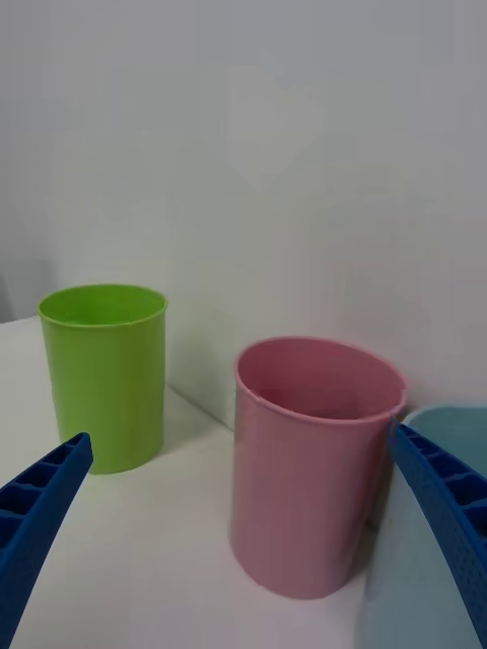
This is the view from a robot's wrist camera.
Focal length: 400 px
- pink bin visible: yes
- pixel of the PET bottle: PET bottle not found
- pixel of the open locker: open locker not visible
